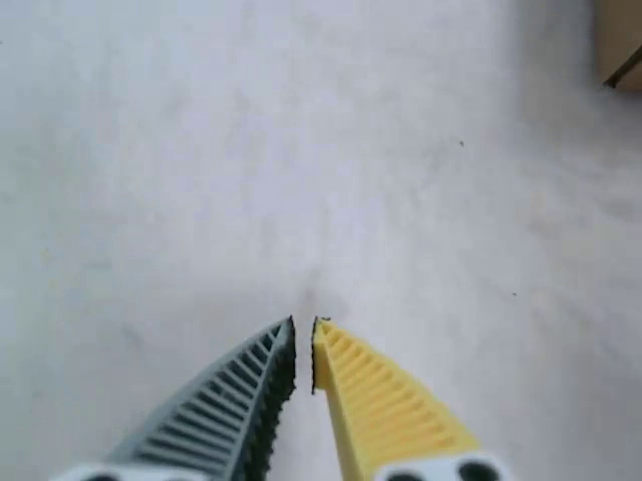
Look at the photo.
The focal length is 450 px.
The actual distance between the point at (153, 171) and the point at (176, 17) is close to 7.2 centimetres.
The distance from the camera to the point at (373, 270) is 16.9 centimetres.
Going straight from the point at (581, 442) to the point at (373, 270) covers 8.9 centimetres.
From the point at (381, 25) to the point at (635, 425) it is 17.8 centimetres.
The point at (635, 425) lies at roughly 14.8 centimetres from the camera.
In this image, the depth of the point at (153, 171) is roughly 18.5 centimetres.
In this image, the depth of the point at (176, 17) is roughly 20.1 centimetres.
